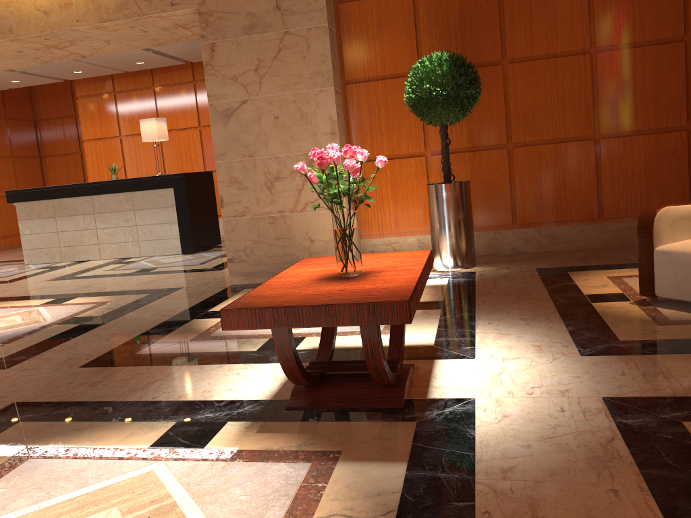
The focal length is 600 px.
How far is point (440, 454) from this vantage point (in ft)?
6.84

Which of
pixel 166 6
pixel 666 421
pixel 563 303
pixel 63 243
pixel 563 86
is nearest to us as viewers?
pixel 666 421

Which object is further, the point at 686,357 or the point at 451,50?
the point at 451,50

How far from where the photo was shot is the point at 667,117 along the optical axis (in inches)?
217

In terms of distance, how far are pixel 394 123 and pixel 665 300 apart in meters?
3.16

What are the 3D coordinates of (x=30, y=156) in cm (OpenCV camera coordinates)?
(-682, -170, 1295)

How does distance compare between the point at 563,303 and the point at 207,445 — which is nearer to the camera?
the point at 207,445

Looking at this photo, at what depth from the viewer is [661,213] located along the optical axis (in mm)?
3634

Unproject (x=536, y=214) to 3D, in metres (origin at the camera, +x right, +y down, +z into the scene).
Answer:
(1.87, -0.20, 5.87)

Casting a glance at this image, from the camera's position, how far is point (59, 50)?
23.7 ft

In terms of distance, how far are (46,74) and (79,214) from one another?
8.36 ft

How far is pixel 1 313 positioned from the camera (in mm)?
5444

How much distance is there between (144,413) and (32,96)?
1257 cm

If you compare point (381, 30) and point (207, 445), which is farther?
point (381, 30)

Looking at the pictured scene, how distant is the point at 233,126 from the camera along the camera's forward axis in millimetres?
6074

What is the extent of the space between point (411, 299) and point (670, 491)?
38.1 inches

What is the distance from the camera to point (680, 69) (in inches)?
214

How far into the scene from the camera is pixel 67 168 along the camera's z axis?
1316 cm

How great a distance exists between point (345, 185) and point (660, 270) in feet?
7.18

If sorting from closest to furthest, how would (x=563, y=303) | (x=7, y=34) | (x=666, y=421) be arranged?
(x=666, y=421) → (x=563, y=303) → (x=7, y=34)

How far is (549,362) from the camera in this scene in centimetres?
287

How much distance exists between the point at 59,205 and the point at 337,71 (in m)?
5.17

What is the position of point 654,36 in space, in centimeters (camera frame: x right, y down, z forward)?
(282, -181, 545)
